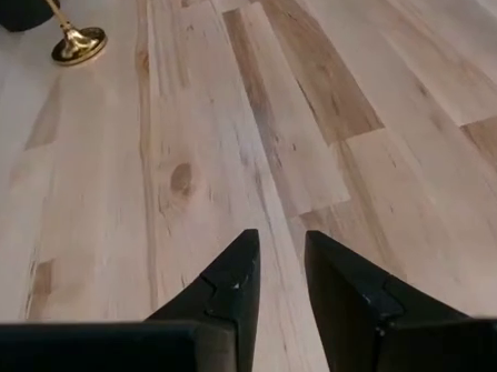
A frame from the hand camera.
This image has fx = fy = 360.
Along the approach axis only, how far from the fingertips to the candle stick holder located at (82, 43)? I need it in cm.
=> about 35.4 cm
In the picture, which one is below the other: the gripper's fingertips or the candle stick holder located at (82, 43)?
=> the gripper's fingertips
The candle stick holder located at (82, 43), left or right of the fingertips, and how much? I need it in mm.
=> left: 212 mm
